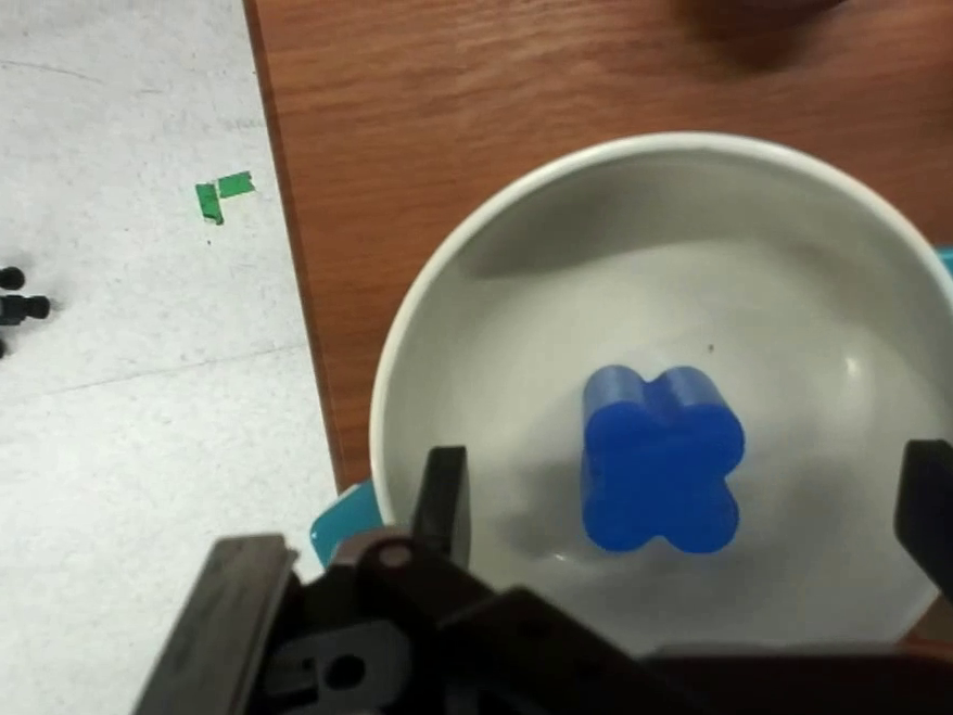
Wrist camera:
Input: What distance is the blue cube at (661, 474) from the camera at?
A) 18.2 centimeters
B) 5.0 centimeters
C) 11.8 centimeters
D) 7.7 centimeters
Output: A
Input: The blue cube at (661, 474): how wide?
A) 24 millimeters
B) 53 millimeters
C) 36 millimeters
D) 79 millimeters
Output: C
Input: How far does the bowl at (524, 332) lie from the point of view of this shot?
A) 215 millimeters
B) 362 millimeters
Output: A
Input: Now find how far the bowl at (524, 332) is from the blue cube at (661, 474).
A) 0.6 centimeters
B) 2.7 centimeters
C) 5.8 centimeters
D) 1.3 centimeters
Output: C
